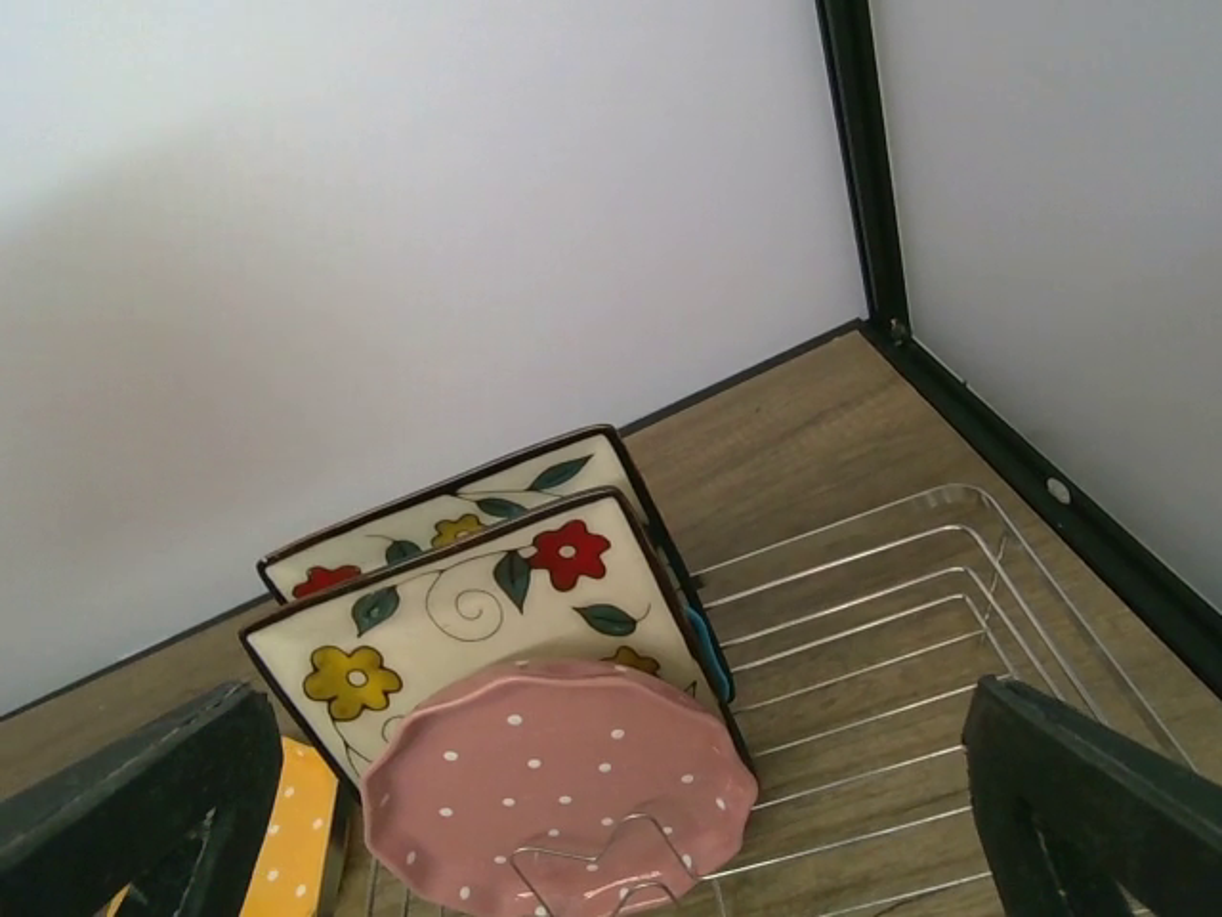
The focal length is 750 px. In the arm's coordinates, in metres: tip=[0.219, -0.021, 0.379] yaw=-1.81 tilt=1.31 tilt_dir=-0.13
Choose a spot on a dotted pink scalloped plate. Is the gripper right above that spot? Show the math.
Dotted pink scalloped plate: at (541, 753)
Going straight down, the gripper lands: below the image
Error right in the image ≈ -0.129 m
Error up in the image ≈ 0.130 m
Image right, in the arm's axes = (cos(yaw), sin(yaw)) = (cos(-1.81), sin(-1.81)) = (-0.237, -0.972)
Image up, in the arm's axes = (-sin(yaw), cos(yaw)) = (0.972, -0.237)
Move = error right × image right + error up × image up = -0.129 × (-0.237, -0.972) + 0.130 × (0.972, -0.237) = (0.157, 0.095) m
Target = tip + move = (0.219, -0.021) + (0.157, 0.095) = (0.376, 0.074) m
Length of the move = √(0.157² + 0.095²) = 0.184 m
Lined up (within 0.02 m)? 0.184 ≥ 0.02, so no
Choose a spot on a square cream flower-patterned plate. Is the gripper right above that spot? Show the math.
Square cream flower-patterned plate: at (566, 581)
Going straight down, the gripper lands: below the image
Error right in the image ≈ -0.096 m
Error up in the image ≈ 0.187 m
Image right, in the arm's axes = (cos(yaw), sin(yaw)) = (cos(-1.81), sin(-1.81)) = (-0.237, -0.972)
Image up, in the arm's axes = (-sin(yaw), cos(yaw)) = (0.972, -0.237)
Move = error right × image right + error up × image up = -0.096 × (-0.237, -0.972) + 0.187 × (0.972, -0.237) = (0.205, 0.049) m
Target = tip + move = (0.219, -0.021) + (0.205, 0.049) = (0.424, 0.028) m
Length of the move = √(0.205² + 0.049²) = 0.211 m
Lined up (within 0.02 m)? 0.211 ≥ 0.02, so no
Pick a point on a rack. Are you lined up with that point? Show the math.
Rack: at (863, 625)
Going straight down, the gripper lands: below the image
Error right in the image ≈ 0.036 m
Error up in the image ≈ 0.253 m
Image right, in the arm's axes = (cos(yaw), sin(yaw)) = (cos(-1.81), sin(-1.81)) = (-0.237, -0.972)
Image up, in the arm's axes = (-sin(yaw), cos(yaw)) = (0.972, -0.237)
Move = error right × image right + error up × image up = 0.036 × (-0.237, -0.972) + 0.253 × (0.972, -0.237) = (0.237, -0.095) m
Target = tip + move = (0.219, -0.021) + (0.237, -0.095) = (0.456, -0.116) m
Length of the move = √(0.237² + (-0.095)²) = 0.255 m
Lined up (within 0.02 m)? 0.255 ≥ 0.02, so no
